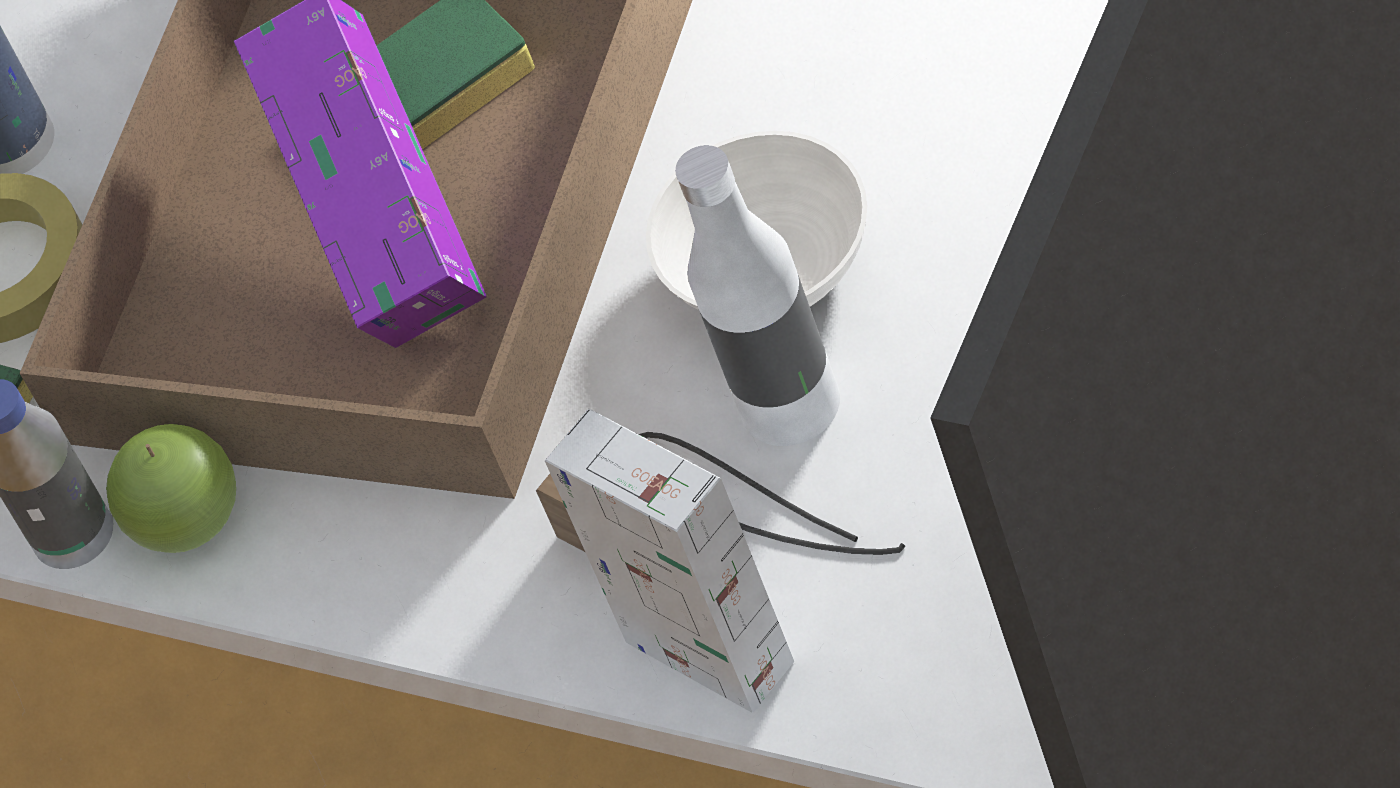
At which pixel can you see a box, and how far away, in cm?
(670,559), 272.3 cm

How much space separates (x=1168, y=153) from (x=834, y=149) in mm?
421

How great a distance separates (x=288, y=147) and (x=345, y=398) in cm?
15.5

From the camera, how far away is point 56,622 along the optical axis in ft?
12.59

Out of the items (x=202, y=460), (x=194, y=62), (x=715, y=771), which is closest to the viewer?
(x=202, y=460)

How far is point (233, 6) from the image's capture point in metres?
3.21

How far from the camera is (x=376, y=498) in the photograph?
2.98 meters

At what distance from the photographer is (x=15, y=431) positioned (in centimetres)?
291.1

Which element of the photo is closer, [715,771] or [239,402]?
[239,402]

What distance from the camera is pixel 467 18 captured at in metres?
3.14

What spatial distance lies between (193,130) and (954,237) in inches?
20.02

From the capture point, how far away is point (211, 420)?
298.2 centimetres

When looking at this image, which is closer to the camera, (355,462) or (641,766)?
(355,462)

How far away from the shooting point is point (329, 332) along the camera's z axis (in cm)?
305.7

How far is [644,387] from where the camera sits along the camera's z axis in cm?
298.2

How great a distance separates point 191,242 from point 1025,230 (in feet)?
2.67

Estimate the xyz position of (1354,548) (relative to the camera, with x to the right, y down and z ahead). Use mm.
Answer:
(401, 95, 3076)

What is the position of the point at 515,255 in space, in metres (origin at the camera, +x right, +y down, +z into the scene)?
(-0.112, -0.084, 3.059)
